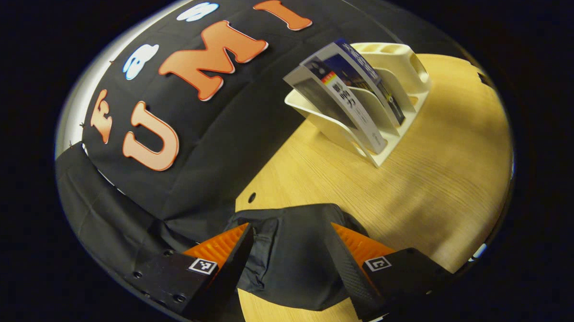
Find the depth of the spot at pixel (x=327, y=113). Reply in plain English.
The spot at pixel (x=327, y=113) sits about 33.6 cm away.
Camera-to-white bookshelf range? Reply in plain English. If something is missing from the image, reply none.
Its depth is about 20.8 cm.
